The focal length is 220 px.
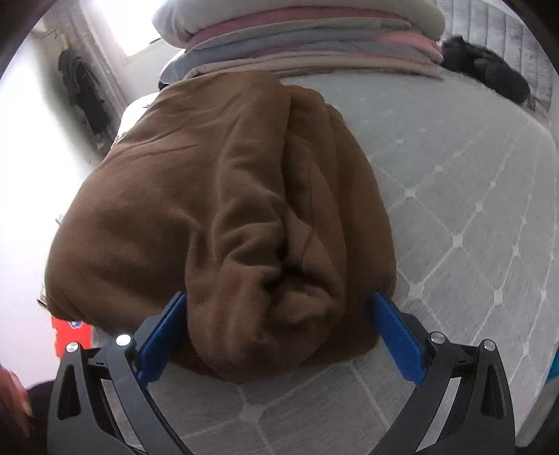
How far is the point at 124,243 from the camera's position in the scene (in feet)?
0.392

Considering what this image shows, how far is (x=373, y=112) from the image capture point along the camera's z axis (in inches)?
12.57

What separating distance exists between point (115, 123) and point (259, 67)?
1.874 m

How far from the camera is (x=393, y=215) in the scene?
19.4 cm

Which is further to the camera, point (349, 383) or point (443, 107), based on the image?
point (443, 107)

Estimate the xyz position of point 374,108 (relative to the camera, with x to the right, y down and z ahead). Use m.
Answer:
(0.180, -0.241, 0.328)

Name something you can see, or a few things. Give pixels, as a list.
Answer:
- bed (471, 228)

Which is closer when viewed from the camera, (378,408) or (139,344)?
(139,344)

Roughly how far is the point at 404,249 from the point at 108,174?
0.951 ft

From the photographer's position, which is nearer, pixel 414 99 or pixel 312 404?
pixel 312 404

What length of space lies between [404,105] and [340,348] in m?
0.458

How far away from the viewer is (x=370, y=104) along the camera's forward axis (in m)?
0.340

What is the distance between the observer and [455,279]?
142mm

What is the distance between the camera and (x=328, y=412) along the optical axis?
10.4 cm

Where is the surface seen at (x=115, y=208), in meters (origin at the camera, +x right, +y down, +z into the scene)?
(-0.123, -0.020, 0.126)

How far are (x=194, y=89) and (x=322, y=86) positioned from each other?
1.133ft

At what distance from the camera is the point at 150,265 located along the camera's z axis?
0.118 meters

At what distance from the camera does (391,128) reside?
281 millimetres
